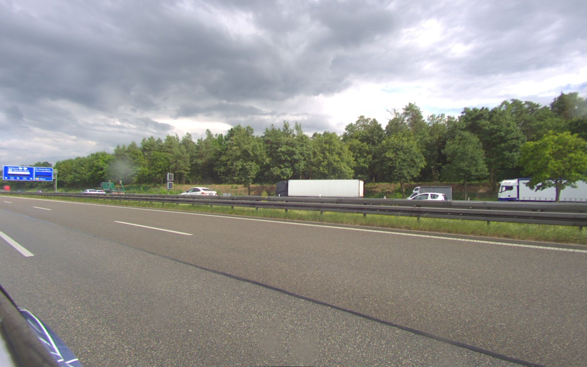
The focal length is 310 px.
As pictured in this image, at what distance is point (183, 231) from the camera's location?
10.1 m

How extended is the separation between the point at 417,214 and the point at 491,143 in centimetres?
5660

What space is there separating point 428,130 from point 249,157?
41.4 meters

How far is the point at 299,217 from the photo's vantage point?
504 inches

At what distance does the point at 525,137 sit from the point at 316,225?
56.1 metres

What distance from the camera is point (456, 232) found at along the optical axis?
28.8ft

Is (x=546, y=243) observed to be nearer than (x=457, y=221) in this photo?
Yes

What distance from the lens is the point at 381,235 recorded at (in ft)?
28.6

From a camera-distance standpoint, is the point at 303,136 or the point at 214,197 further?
the point at 303,136

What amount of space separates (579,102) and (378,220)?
274 feet

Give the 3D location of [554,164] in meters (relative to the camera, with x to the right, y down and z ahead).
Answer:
(25.82, -1.72, 29.66)

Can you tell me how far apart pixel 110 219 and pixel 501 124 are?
59.2 m

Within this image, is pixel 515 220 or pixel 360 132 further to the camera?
pixel 360 132

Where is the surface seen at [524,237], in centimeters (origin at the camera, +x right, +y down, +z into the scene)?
(605, 138, 783)

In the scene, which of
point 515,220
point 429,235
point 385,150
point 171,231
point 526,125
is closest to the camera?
point 515,220

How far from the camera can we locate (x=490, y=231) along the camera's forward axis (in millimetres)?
8353

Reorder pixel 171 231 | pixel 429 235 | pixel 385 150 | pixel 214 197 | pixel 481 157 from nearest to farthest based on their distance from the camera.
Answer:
pixel 429 235 < pixel 171 231 < pixel 214 197 < pixel 481 157 < pixel 385 150

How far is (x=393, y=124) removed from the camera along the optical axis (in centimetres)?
7407

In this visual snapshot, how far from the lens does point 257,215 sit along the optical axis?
14559 mm

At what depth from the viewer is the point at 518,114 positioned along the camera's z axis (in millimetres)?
64813

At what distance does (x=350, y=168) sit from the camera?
63520mm

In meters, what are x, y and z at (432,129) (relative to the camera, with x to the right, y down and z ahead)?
(32.74, -11.64, 69.51)

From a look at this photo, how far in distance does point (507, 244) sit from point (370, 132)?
204 feet
